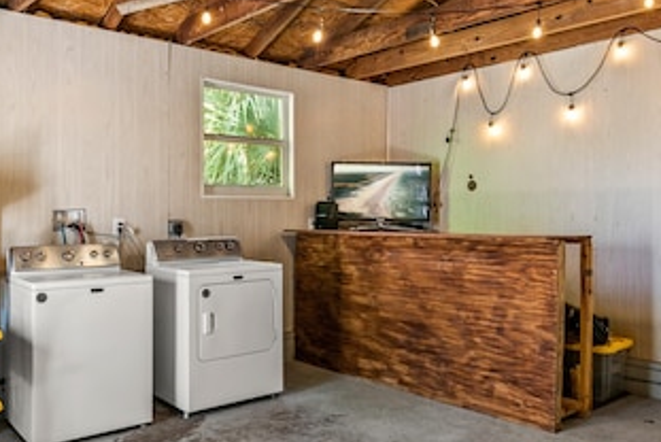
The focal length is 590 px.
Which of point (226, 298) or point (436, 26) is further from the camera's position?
point (436, 26)

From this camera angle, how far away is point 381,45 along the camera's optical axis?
478 centimetres

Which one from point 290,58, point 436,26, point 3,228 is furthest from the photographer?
point 290,58

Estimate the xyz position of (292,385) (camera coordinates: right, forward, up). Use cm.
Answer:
(-29, 441, -123)

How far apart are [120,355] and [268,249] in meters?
1.97

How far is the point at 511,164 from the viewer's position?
5.10m

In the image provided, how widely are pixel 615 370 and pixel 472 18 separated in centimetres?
274

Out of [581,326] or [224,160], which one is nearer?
[581,326]

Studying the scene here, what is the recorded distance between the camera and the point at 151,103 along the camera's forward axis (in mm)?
4438

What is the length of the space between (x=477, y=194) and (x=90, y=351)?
3506 mm

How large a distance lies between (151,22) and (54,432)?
2.96 meters

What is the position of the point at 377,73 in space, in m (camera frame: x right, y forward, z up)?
(0.44, 5.56, 1.40)

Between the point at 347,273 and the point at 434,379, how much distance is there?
1093mm

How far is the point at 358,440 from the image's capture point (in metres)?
3.34

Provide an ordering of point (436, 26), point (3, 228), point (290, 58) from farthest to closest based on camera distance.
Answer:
1. point (290, 58)
2. point (436, 26)
3. point (3, 228)

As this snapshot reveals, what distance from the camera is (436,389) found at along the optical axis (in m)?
4.06

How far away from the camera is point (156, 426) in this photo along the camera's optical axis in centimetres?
355

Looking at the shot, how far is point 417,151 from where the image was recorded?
586 cm

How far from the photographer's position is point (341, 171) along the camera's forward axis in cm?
538

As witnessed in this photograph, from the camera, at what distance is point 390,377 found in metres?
4.37

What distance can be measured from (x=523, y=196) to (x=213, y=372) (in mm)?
2939

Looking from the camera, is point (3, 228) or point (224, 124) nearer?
point (3, 228)

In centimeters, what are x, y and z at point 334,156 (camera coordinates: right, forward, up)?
(4, 563, 62)
